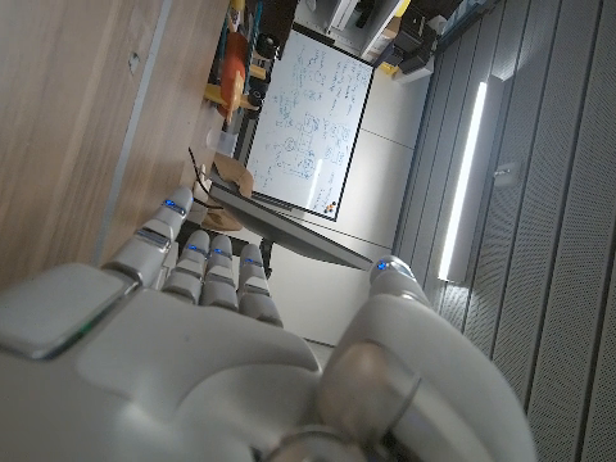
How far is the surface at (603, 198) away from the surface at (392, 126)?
153.1 centimetres

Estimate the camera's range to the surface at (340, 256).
60.8 centimetres

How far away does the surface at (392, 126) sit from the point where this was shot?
253.8 centimetres

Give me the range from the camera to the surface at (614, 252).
118.1 centimetres

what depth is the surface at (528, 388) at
130.4 centimetres

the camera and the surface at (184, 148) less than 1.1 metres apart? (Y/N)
Y

